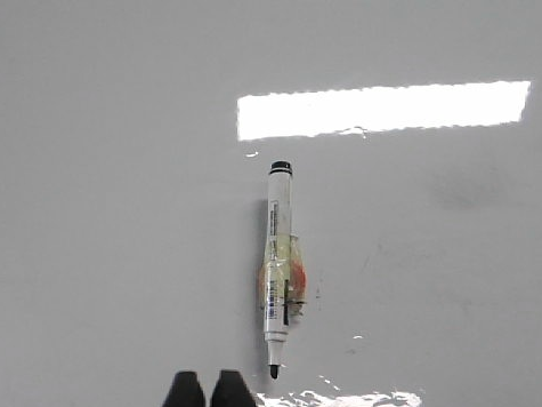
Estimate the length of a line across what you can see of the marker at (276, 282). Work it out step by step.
True size ≈ 13.7 cm
Opposite edges: (276, 377), (278, 161)
Size in pixels = √((278 - 276)² + (377 - 161)²) = 216 px
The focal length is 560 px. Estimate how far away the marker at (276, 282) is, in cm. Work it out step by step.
Distance from the camera = focal length × true size / size in pixels = 560 × 13.7 / 216 = 35.5 cm
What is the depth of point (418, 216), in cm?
38.0
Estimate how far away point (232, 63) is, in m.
0.423
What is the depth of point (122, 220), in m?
0.375
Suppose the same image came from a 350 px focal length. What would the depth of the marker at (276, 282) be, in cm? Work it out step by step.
Distance from the camera = focal length × true size / size in pixels = 350 × 13.7 / 216 = 22.2 cm
